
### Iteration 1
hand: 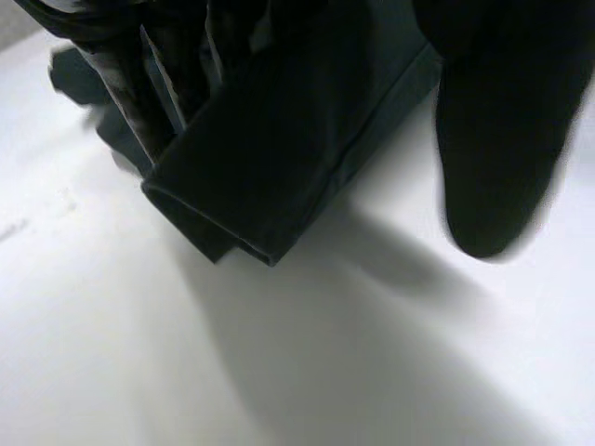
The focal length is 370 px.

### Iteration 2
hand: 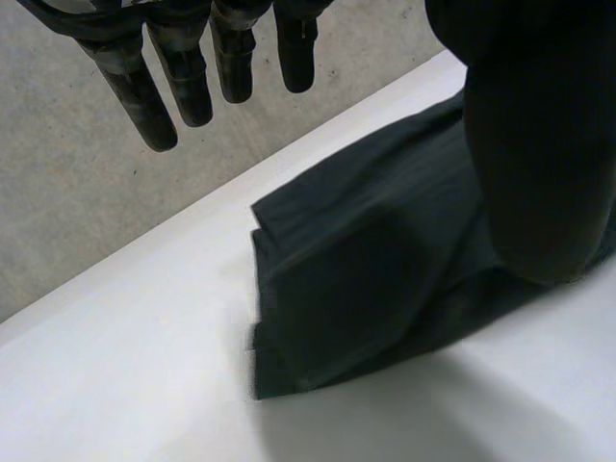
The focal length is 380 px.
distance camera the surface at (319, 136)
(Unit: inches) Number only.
27.4
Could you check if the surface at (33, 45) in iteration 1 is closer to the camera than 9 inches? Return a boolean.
False
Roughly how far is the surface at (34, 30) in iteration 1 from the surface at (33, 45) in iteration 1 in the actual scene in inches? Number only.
2.6
